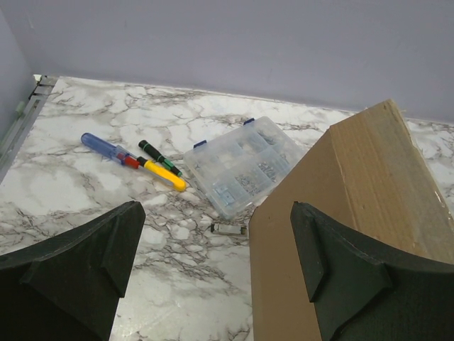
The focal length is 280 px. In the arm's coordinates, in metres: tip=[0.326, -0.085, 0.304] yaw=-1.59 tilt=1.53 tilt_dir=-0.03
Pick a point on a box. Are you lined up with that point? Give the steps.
Box: at (364, 174)
Spot straight below the gripper: (188, 315)
Offset right in the image ≈ 0.126 m
Offset up in the image ≈ 0.063 m
Image right, in the arm's axes = (cos(yaw), sin(yaw)) = (cos(-1.59), sin(-1.59)) = (-0.019, -1.000)
Image up, in the arm's axes = (-sin(yaw), cos(yaw)) = (1.000, -0.019)
Move = offset right × image right + offset up × image up = 0.126 × (-0.019, -1.000) + 0.063 × (1.000, -0.019) = (0.061, -0.127) m
New position = tip + move = (0.326, -0.085) + (0.061, -0.127) = (0.387, -0.212) m
Length of the move = √(0.061² + (-0.127)²) = 0.141 m
Lined up (within 0.02 m)? 0.141 ≥ 0.02, so no
